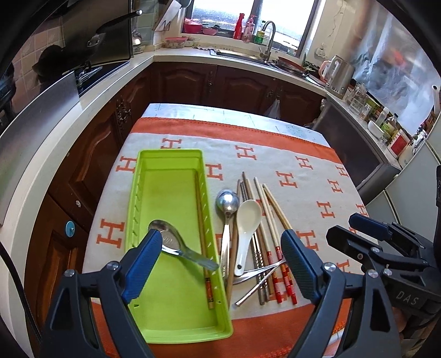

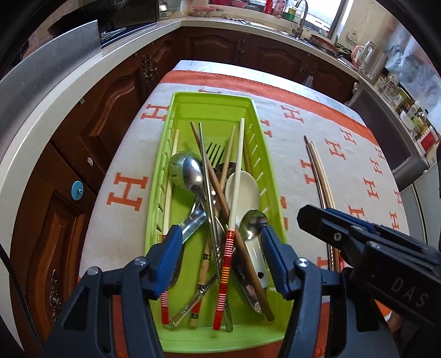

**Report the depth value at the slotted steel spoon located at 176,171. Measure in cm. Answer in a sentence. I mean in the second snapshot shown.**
I'd say 18.3 cm.

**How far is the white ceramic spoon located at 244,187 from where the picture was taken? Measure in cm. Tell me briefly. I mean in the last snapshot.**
17.1 cm, roughly.

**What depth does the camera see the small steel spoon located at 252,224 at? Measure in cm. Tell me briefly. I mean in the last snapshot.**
Roughly 15.3 cm.

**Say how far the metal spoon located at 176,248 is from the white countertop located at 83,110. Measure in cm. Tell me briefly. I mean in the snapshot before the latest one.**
About 35.5 cm.

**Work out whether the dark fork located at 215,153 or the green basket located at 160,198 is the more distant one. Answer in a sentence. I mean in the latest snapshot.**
That would be the dark fork.

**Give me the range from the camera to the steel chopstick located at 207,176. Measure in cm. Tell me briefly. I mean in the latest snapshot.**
About 16.8 cm.

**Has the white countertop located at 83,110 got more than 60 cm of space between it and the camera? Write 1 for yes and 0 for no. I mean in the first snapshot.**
0

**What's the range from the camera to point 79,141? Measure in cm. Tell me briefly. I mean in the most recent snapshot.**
Roughly 22.2 cm.

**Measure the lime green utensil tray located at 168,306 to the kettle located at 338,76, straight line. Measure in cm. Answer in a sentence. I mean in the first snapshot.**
That's roughly 140.3 cm.

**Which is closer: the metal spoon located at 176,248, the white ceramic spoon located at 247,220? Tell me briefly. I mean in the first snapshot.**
the metal spoon

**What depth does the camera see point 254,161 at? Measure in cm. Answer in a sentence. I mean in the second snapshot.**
The depth is 20.7 cm.

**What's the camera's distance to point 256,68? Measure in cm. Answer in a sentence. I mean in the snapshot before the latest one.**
That's 74.0 cm.

